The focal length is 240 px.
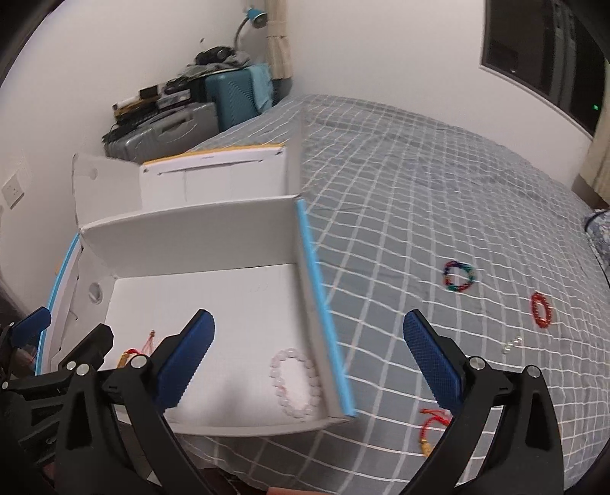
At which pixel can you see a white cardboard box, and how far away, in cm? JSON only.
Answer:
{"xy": [198, 225], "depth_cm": 26.7}

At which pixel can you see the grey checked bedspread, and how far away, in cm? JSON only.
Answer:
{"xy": [418, 191], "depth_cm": 56.0}

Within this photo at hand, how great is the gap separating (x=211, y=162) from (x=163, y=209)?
244 mm

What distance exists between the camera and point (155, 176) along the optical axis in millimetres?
422

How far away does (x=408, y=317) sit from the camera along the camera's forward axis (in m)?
0.103

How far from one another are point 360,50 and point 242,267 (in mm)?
1151

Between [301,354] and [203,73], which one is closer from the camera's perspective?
[301,354]

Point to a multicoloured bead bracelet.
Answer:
(460,275)

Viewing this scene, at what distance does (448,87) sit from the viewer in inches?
30.10

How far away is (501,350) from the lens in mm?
248

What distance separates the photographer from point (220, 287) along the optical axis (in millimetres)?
316

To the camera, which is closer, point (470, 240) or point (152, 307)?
point (152, 307)

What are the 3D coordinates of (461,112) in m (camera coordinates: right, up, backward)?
(0.720, 0.650, -0.817)

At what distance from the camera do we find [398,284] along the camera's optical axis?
33.6 centimetres

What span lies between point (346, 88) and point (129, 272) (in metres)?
1.205

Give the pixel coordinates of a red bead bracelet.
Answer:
[541,309]

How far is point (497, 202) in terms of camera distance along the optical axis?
0.575 metres

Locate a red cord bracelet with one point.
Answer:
(432, 422)

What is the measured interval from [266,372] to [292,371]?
0.099 feet

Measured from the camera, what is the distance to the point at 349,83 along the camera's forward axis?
969 millimetres

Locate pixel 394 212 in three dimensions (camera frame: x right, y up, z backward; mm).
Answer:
(172, 75, -467)

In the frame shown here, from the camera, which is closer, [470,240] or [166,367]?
[166,367]

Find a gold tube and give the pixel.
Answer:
(122, 361)
